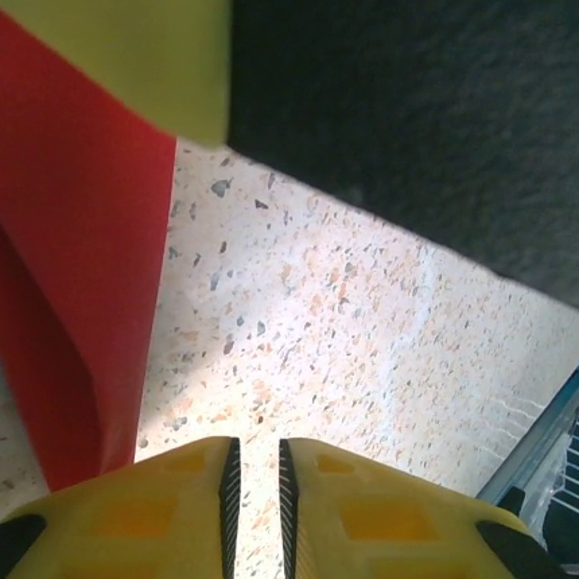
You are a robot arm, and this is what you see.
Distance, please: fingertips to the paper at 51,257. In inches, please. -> 2.0
